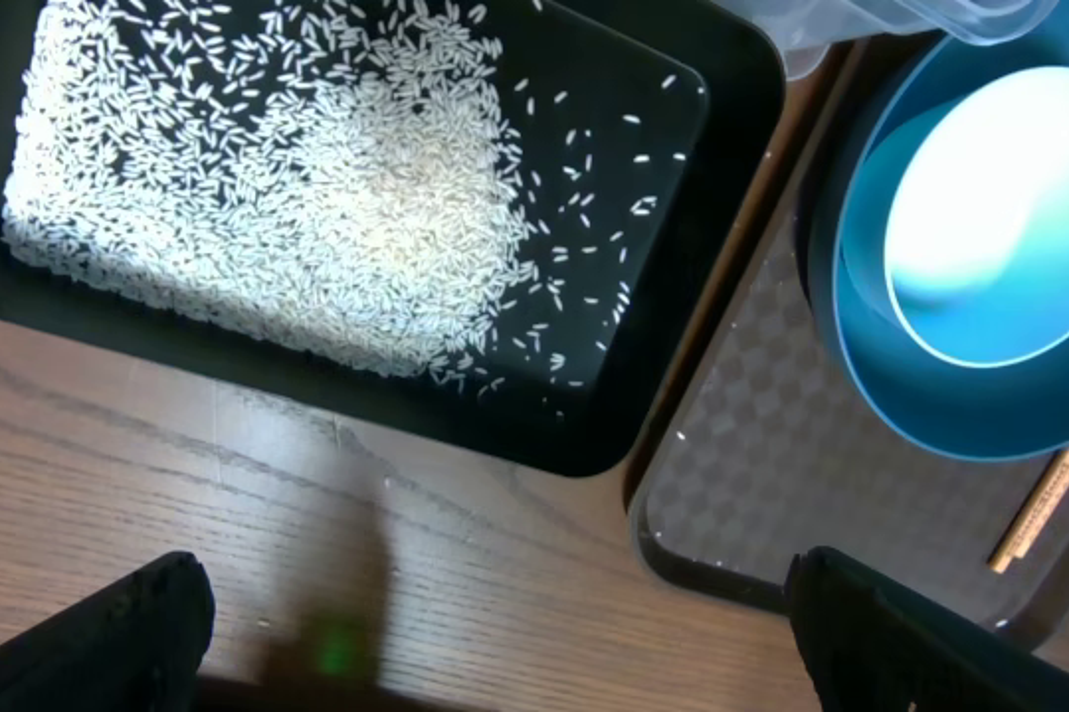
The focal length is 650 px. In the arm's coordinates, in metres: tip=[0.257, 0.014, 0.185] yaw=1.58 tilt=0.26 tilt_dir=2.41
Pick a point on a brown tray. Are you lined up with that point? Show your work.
Brown tray: pixel (782, 475)
Spot straight below the gripper: (413, 319)
Error right in the image ≈ 0.190 m
Error up in the image ≈ -0.089 m
Image right, in the arm's axes = (cos(yaw), sin(yaw)) = (cos(1.58), sin(1.58)) = (-0.009, 1.000)
Image up, in the arm's axes = (-sin(yaw), cos(yaw)) = (-1.000, -0.009)
Move = error right · image right + error up · image up = 0.190 · (-0.009, 1.000) + (-0.089) · (-1.000, -0.009) = (0.087, 0.191) m
Target = tip + move = (0.257, 0.014) + (0.087, 0.191) = (0.344, 0.205) m
Length of the move = √(0.087² + 0.191²) = 0.210 m
Lined up (within 0.02 m)? 0.210 ≥ 0.02, so no
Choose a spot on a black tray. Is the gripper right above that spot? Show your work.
Black tray: pixel (674, 32)
Spot straight below the gripper: (413, 319)
Error right in the image ≈ 0.102 m
Error up in the image ≈ 0.116 m
Image right, in the arm's axes = (cos(yaw), sin(yaw)) = (cos(1.58), sin(1.58)) = (-0.009, 1.000)
Image up, in the arm's axes = (-sin(yaw), cos(yaw)) = (-1.000, -0.009)
Move = error right · image right + error up · image up = 0.102 · (-0.009, 1.000) + 0.116 · (-1.000, -0.009) = (-0.117, 0.101) m
Target = tip + move = (0.257, 0.014) + (-0.117, 0.101) = (0.140, 0.115) m
Length of the move = √((-0.117)² + 0.101²) = 0.155 m
Lined up (within 0.02 m)? 0.155 ≥ 0.02, so no
